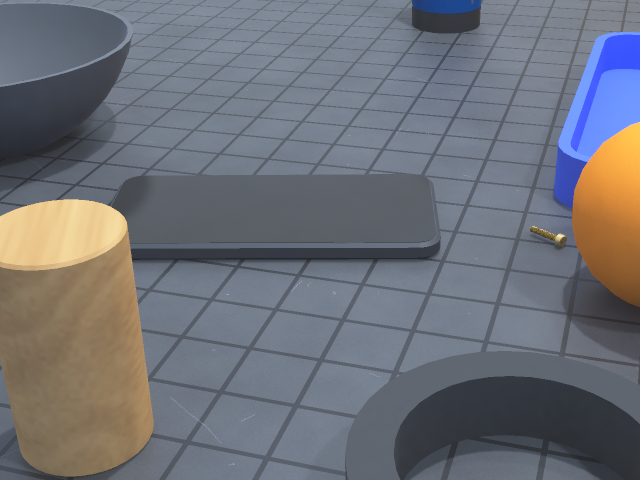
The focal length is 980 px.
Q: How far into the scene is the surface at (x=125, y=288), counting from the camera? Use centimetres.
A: 29.6 cm.
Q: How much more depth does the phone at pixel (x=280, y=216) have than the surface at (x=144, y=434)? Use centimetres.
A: 13.0 cm.
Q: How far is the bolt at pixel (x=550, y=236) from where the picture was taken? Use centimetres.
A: 43.7 cm.
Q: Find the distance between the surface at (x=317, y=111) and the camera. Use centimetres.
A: 59.1 cm.
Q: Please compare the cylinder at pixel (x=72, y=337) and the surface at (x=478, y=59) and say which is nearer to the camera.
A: The cylinder at pixel (x=72, y=337).
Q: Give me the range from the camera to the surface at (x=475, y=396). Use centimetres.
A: 31.5 cm.
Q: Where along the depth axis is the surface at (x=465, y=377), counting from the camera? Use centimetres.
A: 31.2 cm.
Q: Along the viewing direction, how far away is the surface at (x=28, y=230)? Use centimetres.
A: 29.4 cm.
